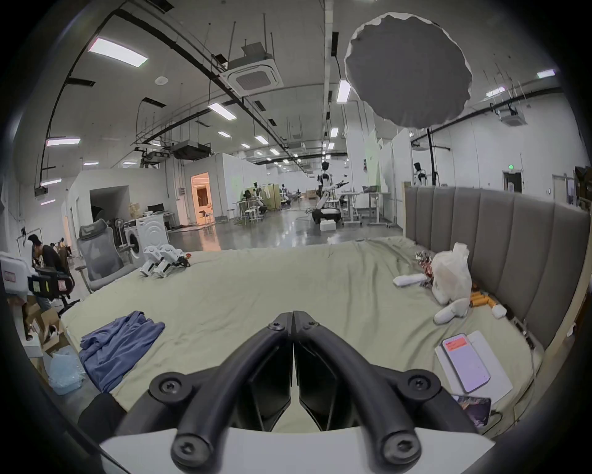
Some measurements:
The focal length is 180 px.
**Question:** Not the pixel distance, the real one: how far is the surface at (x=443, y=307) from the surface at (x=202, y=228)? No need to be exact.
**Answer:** Looks like 668 centimetres.

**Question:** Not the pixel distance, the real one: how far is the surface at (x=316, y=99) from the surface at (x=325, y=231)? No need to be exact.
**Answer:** Looks like 591 centimetres.

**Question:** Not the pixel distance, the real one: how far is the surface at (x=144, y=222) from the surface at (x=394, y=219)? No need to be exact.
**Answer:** Looks like 457 centimetres.

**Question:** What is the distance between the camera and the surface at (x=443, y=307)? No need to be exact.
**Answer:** Roughly 38 centimetres from the viewpoint.

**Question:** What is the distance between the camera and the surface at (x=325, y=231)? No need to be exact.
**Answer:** About 362 centimetres from the camera.

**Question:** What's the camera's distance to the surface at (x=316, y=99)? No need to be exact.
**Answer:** About 571 centimetres from the camera.

